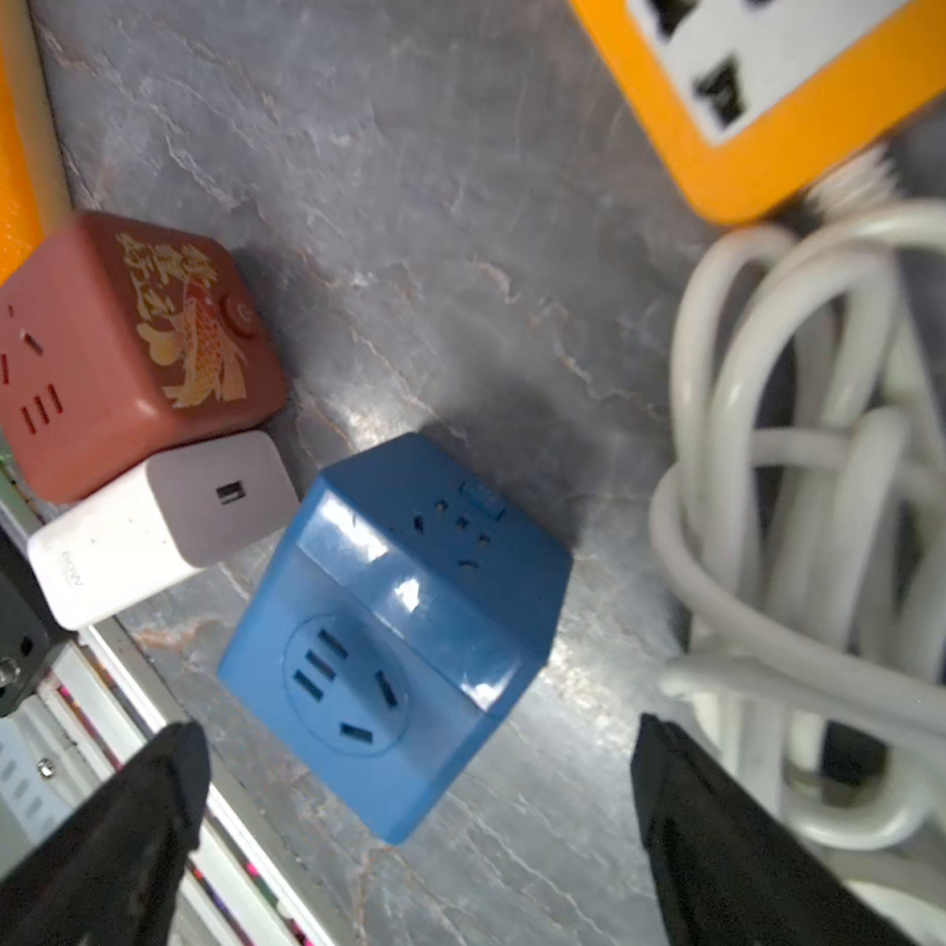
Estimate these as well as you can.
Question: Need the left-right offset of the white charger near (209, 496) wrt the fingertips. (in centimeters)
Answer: left 5.8

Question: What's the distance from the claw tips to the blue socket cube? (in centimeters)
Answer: 2.2

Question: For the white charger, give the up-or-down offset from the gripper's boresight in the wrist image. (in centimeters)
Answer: up 1.1

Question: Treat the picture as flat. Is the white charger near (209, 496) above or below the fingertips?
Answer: above

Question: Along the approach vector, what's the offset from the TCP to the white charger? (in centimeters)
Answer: 6.8

